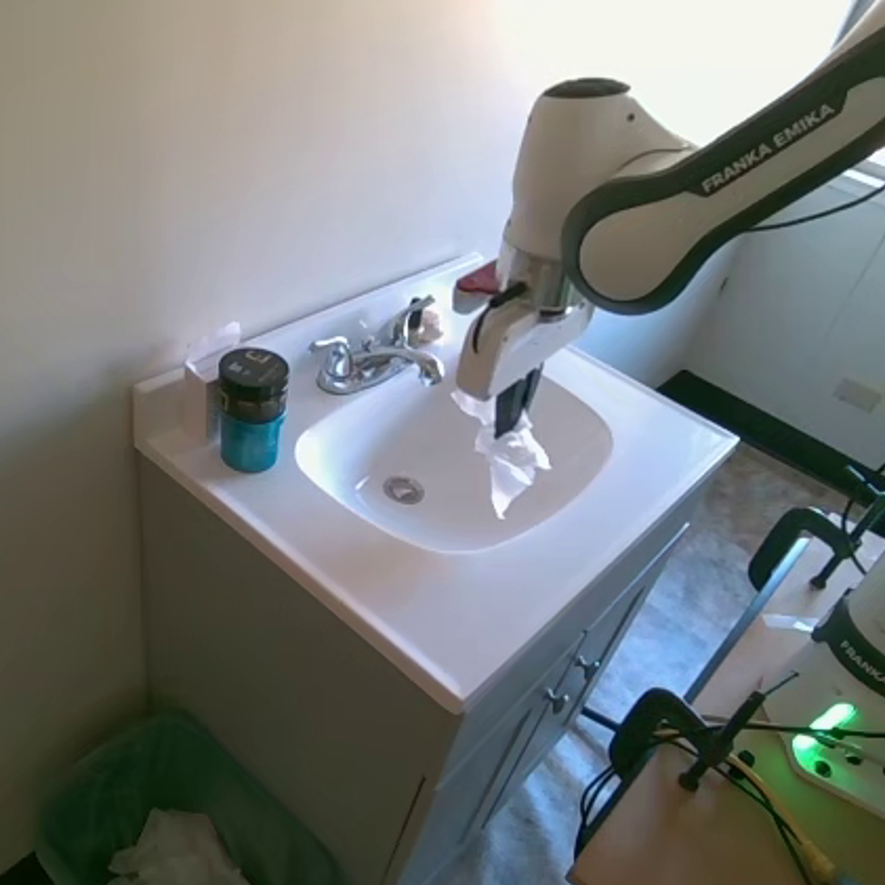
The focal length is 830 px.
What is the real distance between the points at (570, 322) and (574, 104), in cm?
22.9
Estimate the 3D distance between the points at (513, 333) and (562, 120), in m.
0.172
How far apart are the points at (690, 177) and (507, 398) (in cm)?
30.9
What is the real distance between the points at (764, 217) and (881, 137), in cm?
7.4
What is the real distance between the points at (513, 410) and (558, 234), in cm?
19.4
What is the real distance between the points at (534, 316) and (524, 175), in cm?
12.3
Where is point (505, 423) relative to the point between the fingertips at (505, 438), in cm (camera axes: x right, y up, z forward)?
-0.5, 1.3, -2.4
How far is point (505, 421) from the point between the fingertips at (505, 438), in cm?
3.1
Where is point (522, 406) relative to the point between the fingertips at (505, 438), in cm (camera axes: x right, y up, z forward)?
1.0, 2.9, -3.6
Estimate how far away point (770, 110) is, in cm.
52.0
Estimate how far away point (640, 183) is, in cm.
57.2
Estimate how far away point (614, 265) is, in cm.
59.0
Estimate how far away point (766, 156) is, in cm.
52.6
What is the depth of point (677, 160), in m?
0.625
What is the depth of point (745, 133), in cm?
52.8
